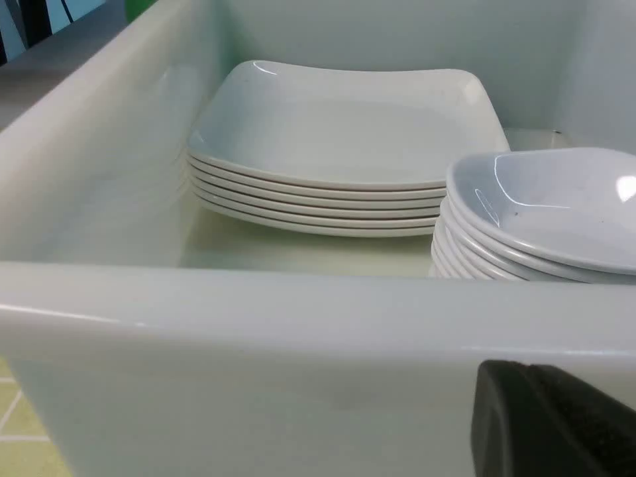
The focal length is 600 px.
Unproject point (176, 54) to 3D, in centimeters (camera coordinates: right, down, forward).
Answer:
(-10.5, -13.6, 44.3)

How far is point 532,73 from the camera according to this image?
603 millimetres

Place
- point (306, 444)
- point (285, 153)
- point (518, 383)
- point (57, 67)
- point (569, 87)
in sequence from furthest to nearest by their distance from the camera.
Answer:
point (57, 67)
point (569, 87)
point (285, 153)
point (306, 444)
point (518, 383)

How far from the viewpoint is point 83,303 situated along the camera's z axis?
0.531ft

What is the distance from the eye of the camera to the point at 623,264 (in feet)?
0.83

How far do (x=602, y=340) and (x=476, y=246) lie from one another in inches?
5.53

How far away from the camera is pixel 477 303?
0.16 m

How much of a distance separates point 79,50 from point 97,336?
0.88 metres

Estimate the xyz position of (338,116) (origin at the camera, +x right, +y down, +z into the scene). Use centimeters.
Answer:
(1.9, -11.2, 54.9)

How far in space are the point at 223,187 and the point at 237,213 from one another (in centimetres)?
2.2

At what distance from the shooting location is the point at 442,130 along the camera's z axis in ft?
1.69

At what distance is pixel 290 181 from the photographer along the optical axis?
0.41 meters

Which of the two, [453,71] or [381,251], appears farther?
[453,71]

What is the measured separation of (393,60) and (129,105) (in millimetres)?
332

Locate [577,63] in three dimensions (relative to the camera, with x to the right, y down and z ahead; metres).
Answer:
(0.246, -0.166, 0.581)

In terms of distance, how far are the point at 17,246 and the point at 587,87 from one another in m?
0.52

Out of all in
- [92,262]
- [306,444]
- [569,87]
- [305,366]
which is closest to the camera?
[305,366]

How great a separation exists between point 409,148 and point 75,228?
302 millimetres

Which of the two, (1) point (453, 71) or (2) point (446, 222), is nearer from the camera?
(2) point (446, 222)

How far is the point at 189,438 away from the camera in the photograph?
8.18 inches

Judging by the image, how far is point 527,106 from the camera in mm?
619

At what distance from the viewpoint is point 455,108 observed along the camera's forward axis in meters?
0.54

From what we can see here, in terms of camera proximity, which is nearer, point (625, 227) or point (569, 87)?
point (625, 227)
